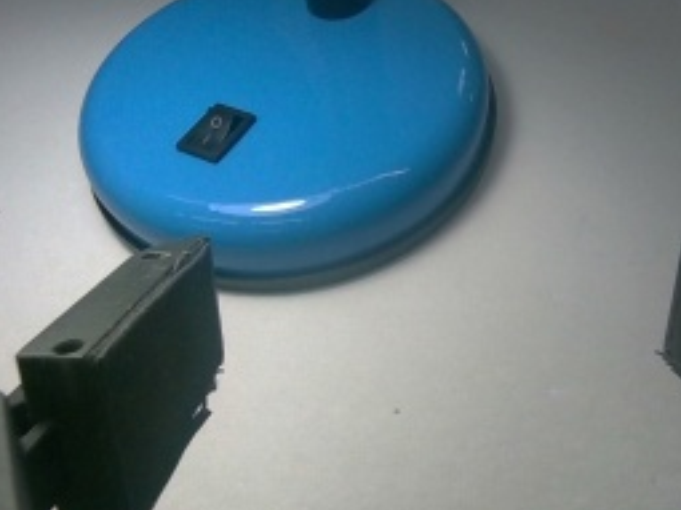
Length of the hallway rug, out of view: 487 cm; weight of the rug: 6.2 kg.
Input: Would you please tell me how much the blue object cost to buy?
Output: I'm afraid the photo can't show what the blue object cost.
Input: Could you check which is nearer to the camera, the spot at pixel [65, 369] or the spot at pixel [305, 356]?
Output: the spot at pixel [65, 369]
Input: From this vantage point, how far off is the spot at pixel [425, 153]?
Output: ~6.7in
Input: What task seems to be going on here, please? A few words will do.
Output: Gripper approaching a blue base
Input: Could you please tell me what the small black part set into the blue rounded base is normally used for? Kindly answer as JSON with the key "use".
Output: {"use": "switching an electrical device on or off"}
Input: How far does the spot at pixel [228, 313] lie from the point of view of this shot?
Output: ~6.9in
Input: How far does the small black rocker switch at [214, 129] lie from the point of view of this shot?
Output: ~7.1in
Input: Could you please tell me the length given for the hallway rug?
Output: The hallway rug's length is given as 487 cm.
